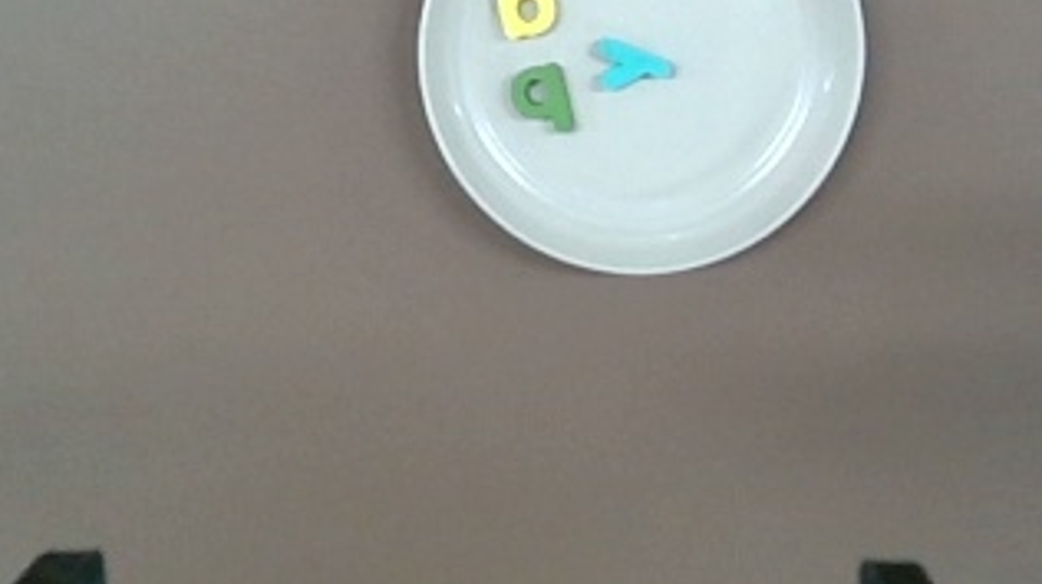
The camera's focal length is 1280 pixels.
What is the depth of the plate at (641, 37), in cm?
57.0
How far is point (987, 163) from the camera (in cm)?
59.9
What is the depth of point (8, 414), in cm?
61.5
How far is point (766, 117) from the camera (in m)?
0.590
